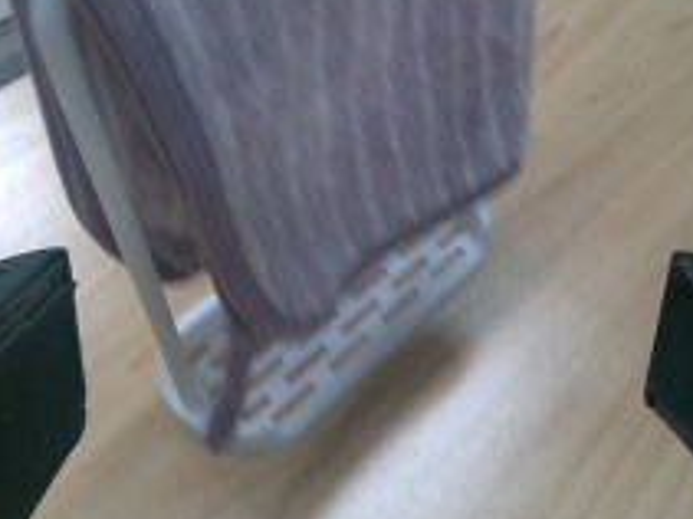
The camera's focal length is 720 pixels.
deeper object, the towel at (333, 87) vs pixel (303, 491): pixel (303, 491)
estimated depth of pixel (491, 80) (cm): 23.4
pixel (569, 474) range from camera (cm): 25.5
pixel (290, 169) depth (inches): 7.3
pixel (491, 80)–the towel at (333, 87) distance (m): 0.068
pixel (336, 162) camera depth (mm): 198
